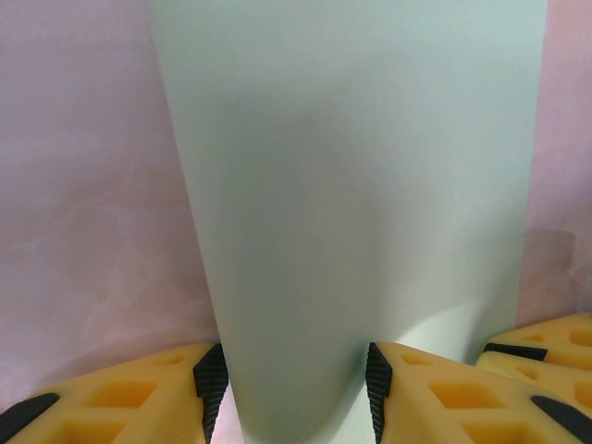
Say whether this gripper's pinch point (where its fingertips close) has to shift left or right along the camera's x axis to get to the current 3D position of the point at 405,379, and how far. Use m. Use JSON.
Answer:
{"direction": "right", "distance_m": 0.022}

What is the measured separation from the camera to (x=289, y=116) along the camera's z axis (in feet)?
0.248

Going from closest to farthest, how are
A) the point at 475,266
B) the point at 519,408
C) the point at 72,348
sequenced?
the point at 519,408 → the point at 72,348 → the point at 475,266

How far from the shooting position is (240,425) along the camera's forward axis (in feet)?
0.319

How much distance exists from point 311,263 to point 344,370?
0.112ft

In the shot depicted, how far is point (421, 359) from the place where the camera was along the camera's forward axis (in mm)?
79

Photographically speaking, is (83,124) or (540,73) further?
(540,73)

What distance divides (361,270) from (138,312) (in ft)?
0.176

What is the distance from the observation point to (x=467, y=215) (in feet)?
0.318

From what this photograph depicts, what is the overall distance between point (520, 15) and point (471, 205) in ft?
0.150

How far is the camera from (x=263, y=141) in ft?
0.248

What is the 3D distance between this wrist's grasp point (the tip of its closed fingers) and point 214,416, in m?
0.025

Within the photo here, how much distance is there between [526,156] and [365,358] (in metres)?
0.070

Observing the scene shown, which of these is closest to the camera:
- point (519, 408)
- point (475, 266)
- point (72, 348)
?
point (519, 408)

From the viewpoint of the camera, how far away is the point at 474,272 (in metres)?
0.103

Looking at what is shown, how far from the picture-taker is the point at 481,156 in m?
0.093

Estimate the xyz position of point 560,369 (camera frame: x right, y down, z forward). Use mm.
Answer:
(71, 38, 95)

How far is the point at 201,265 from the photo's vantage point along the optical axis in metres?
0.083

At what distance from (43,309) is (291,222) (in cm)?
5.6

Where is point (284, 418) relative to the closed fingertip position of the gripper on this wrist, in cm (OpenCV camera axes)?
(-0.2, 1.7, 0.3)

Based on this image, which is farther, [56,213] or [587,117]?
[587,117]

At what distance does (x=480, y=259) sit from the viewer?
0.103 m

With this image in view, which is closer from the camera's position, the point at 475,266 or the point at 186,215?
the point at 186,215

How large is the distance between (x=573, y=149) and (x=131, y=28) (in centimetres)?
11.4

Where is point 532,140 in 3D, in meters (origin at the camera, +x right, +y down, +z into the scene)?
(0.065, -0.023, 0.096)

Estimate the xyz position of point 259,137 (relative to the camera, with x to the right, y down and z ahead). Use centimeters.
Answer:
(-0.6, -1.8, 7.5)

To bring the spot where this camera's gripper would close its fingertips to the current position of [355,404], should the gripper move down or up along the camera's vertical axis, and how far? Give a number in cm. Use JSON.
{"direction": "down", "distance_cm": 1.7}
